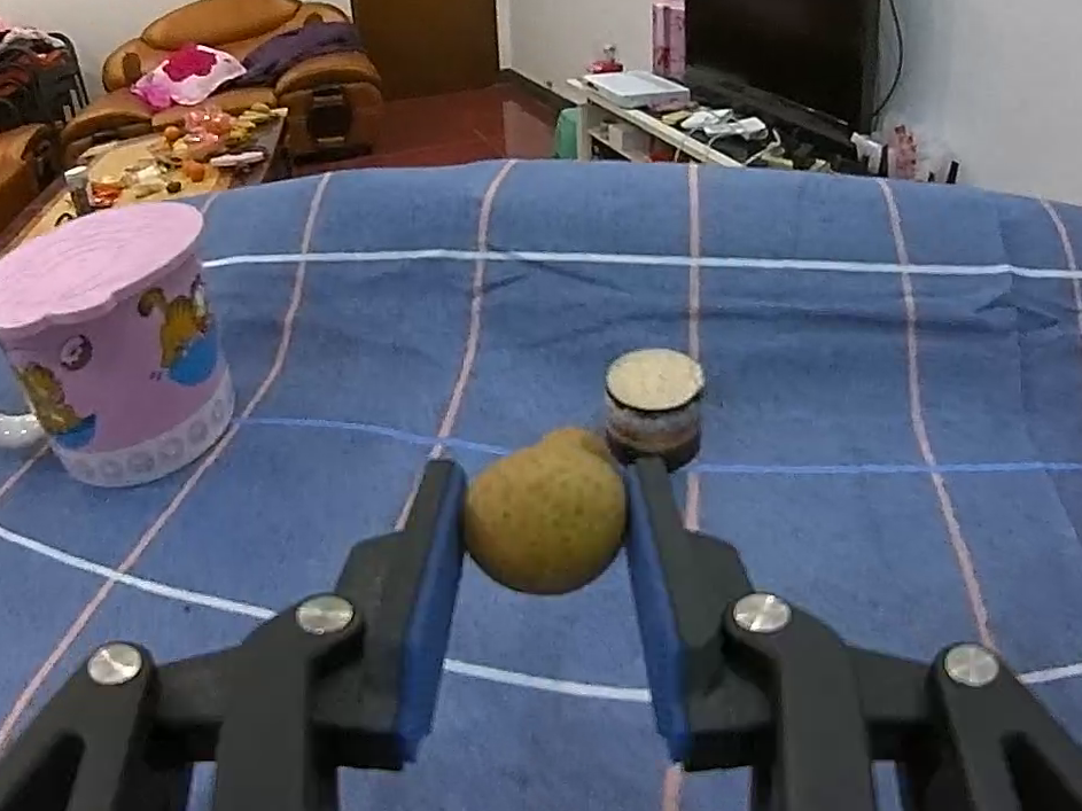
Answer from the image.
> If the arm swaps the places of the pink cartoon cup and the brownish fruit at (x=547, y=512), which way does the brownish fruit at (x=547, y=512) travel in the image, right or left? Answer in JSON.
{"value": "left"}
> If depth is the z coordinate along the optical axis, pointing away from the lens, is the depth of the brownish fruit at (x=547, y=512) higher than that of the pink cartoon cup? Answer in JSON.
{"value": "no"}
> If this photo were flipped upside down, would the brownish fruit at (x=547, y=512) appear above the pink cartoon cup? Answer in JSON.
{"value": "yes"}
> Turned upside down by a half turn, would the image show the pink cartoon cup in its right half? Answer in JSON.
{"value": "yes"}
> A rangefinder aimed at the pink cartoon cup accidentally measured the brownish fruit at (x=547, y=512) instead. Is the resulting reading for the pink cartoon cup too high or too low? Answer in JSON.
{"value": "too low"}
